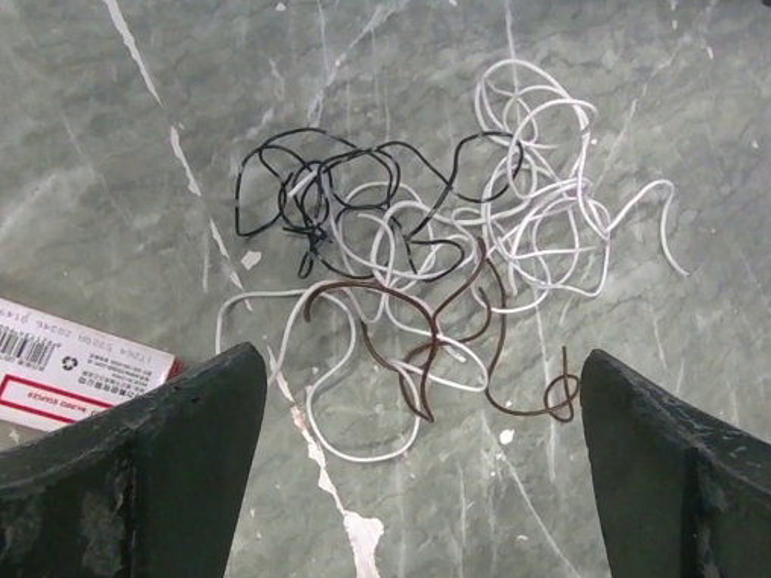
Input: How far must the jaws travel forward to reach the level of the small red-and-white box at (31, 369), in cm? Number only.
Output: 3
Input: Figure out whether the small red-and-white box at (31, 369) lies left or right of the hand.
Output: left
